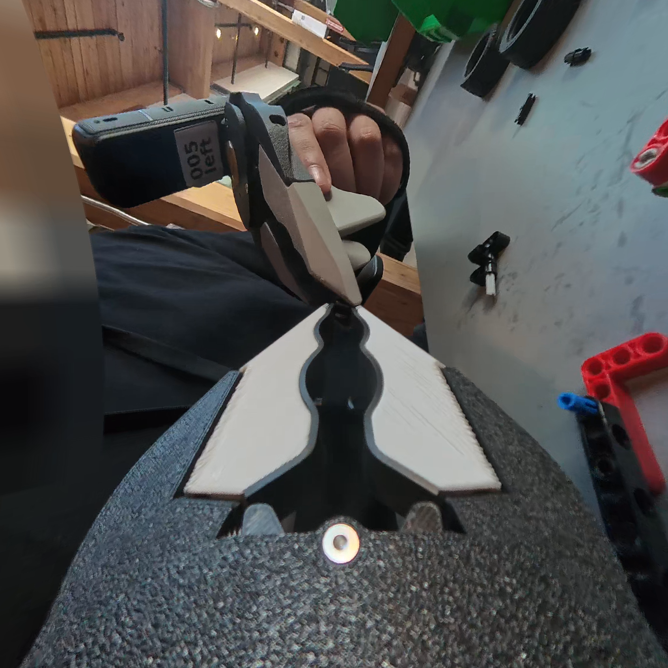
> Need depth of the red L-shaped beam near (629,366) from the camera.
8.9 centimetres
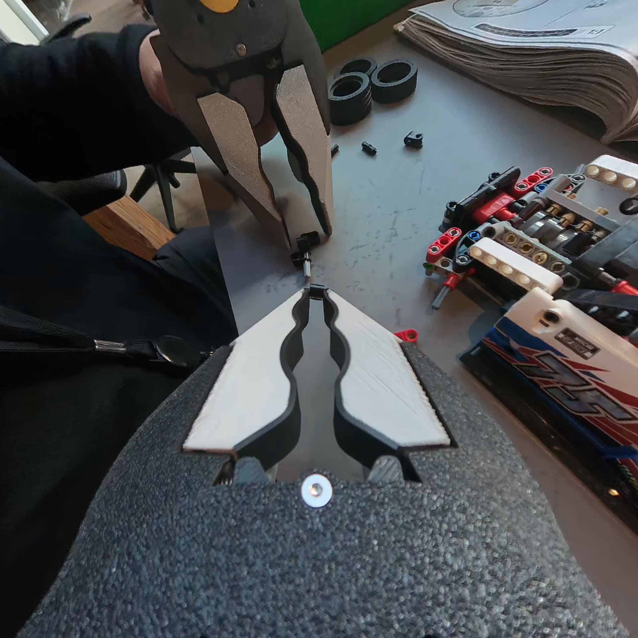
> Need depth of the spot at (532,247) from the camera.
13.0 centimetres
